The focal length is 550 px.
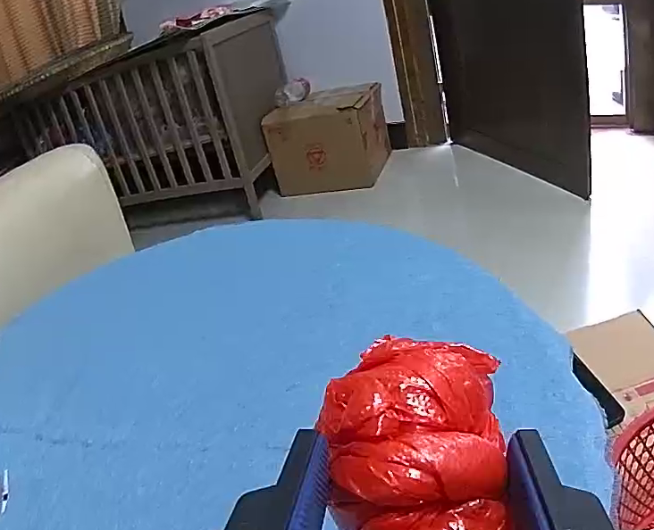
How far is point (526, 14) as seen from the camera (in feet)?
5.909

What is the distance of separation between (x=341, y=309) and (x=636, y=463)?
1.155 feet

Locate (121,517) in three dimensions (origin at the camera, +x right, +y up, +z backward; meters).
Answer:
(-0.192, -0.218, -0.428)

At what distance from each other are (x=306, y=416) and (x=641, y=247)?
4.998 ft

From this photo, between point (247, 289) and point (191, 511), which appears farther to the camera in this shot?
point (247, 289)

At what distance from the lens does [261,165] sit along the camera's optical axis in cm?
243.2

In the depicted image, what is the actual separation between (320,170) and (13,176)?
160.9cm

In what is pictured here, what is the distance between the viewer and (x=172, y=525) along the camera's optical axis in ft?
1.341

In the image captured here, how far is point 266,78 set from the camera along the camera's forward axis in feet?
8.115

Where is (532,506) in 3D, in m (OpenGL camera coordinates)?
(0.035, -0.042, -0.084)

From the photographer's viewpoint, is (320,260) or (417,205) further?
(417,205)

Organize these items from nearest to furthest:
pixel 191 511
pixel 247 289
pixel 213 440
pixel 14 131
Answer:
pixel 191 511 → pixel 213 440 → pixel 247 289 → pixel 14 131

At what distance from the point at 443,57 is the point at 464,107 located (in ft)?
0.881

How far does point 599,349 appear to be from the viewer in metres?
0.676

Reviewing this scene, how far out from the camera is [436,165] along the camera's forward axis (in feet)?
8.159

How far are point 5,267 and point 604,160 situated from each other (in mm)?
2264

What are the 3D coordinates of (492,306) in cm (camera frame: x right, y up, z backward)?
(17.0, -4.2, -54.4)

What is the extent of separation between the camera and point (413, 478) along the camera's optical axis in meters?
0.102

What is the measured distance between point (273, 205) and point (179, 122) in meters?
0.582

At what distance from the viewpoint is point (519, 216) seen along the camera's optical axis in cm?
192.1

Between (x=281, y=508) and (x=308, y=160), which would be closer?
(x=281, y=508)

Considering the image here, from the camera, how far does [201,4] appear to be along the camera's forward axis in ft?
8.521

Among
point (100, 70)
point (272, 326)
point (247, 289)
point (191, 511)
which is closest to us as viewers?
point (191, 511)
